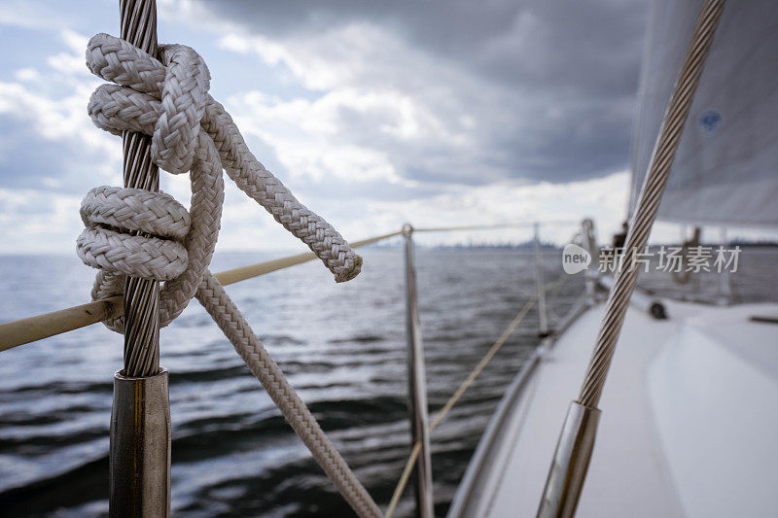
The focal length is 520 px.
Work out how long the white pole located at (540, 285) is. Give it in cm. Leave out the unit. 60
